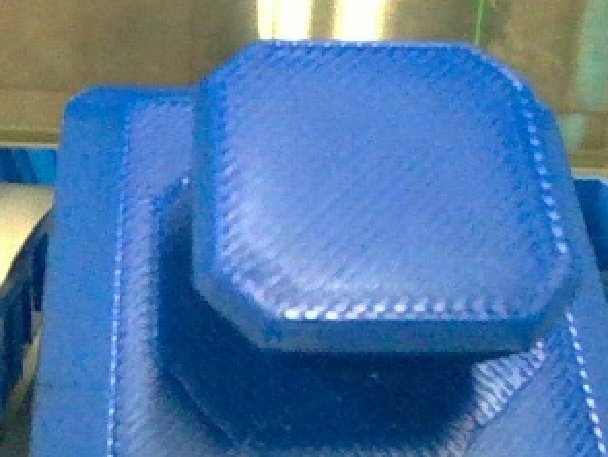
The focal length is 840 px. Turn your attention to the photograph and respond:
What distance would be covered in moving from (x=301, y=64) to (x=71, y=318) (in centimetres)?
2.7

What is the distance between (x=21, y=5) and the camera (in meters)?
0.395

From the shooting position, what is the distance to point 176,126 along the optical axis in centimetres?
7.2

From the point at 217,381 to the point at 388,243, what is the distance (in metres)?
0.016

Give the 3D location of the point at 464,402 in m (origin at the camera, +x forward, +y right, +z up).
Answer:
(0.064, 0.012, -0.013)

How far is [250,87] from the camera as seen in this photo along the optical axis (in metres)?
0.064

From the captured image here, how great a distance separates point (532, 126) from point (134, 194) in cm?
3.2

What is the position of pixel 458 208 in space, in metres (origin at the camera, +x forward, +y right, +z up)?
(0.062, 0.011, 0.001)

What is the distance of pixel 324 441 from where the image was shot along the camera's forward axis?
0.201 ft

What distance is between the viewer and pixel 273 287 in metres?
0.055

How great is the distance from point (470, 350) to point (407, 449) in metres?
0.010

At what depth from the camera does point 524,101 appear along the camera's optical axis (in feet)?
0.230

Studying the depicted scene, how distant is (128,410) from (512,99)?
0.128 ft

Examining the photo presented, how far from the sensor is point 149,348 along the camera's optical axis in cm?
6.1

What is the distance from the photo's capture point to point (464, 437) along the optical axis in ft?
0.205

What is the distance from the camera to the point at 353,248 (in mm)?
58

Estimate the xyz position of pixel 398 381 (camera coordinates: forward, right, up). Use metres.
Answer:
(0.063, 0.007, -0.012)

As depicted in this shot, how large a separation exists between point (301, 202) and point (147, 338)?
0.61 inches
